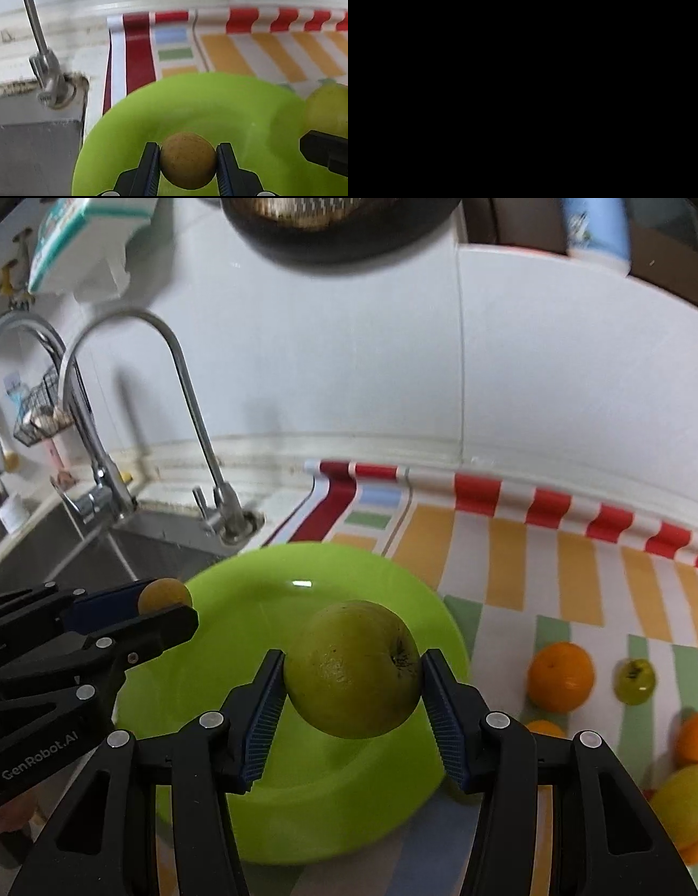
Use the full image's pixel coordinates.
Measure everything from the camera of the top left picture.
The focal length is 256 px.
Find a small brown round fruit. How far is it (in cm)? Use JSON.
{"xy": [188, 165], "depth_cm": 10.6}
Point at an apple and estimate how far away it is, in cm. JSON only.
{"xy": [338, 112], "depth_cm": 12.8}
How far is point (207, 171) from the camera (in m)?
0.109
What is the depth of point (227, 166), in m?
0.100
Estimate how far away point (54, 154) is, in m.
0.218
